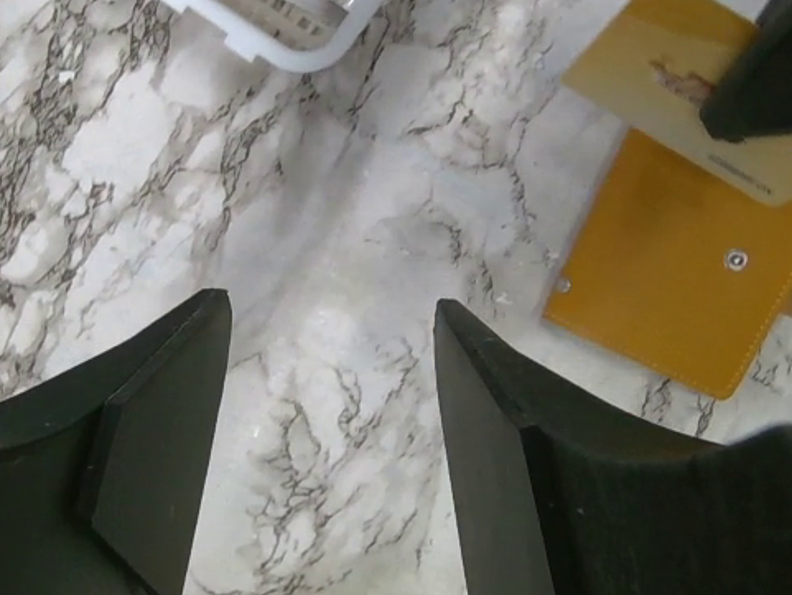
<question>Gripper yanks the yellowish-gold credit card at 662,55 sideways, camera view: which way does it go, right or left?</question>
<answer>left</answer>
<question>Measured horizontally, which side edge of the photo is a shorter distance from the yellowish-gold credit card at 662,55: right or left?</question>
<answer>right</answer>
